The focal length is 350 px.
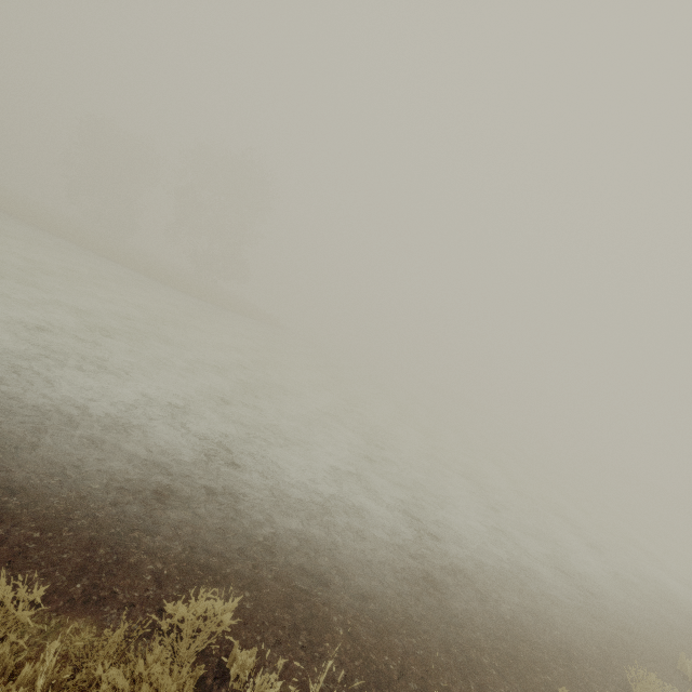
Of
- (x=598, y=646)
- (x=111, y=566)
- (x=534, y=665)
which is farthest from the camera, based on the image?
(x=598, y=646)

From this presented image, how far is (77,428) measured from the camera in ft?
19.9

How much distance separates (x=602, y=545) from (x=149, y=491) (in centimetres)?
1780

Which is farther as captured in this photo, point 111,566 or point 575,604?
point 575,604

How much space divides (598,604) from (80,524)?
11.6 meters

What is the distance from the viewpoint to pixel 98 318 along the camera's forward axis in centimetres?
1309

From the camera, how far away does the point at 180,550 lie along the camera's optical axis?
15.0 feet

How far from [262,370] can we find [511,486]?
14078 millimetres

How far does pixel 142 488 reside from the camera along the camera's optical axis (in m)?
5.38

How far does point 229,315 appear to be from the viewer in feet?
99.9

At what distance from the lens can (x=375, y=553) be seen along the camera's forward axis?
21.6 feet

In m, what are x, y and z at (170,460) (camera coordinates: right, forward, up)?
(-3.27, 6.43, -2.12)

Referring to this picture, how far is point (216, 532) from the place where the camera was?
17.0 ft

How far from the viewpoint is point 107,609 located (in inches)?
137

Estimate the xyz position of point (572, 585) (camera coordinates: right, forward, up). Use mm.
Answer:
(6061, 9258, -6408)

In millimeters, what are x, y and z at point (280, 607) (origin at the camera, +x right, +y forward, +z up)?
(-839, 4438, -3349)

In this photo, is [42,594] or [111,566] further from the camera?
[111,566]

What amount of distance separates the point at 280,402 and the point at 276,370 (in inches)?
214

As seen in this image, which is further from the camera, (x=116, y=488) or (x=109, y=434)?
(x=109, y=434)

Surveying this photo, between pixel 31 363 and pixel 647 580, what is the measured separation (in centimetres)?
2038

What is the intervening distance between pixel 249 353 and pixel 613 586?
1774cm

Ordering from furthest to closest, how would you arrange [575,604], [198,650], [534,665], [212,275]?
[212,275] > [575,604] > [534,665] > [198,650]
